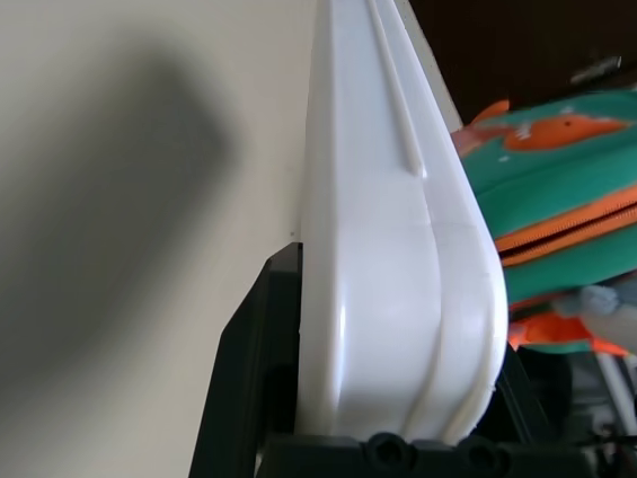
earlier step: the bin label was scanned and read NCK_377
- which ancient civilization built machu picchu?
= the inca
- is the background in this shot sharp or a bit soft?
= a bit soft
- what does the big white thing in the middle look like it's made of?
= it looks like smooth, shiny plastic.
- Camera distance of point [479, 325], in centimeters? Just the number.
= 7.2
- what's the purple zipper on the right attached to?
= the zipper is actually orange, and it's on a green item that looks like fabric.
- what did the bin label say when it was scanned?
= NCK_377
